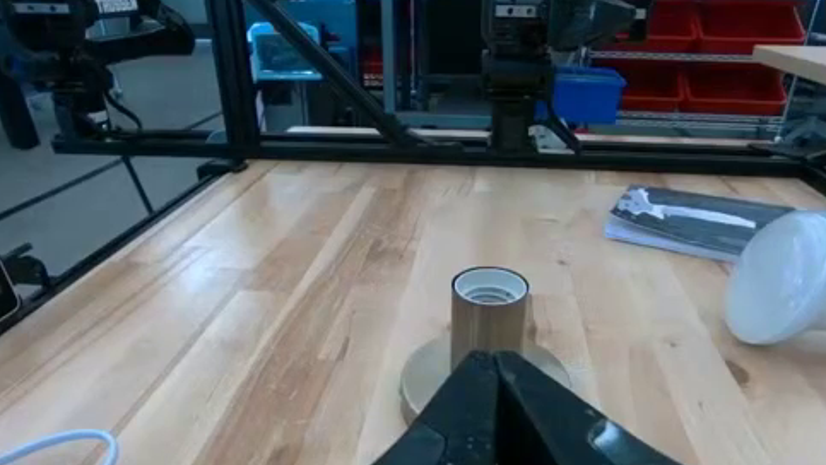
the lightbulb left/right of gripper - Right.
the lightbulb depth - 0.33 m.
